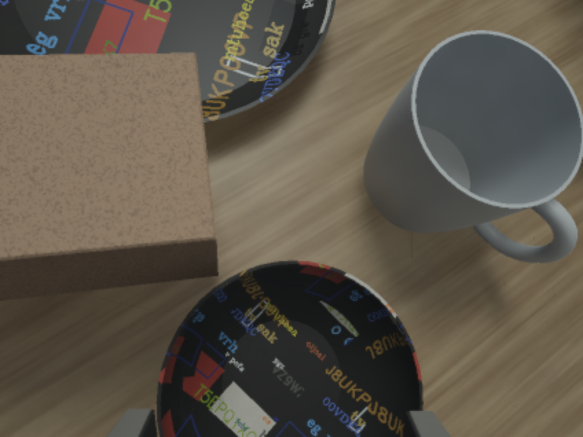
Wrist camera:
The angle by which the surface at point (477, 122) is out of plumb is 7°.
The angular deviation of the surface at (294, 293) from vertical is 43°.
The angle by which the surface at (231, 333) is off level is 37°.
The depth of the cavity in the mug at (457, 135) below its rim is 77 mm.
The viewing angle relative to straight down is 18°.
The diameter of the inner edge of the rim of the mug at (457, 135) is 86 mm.
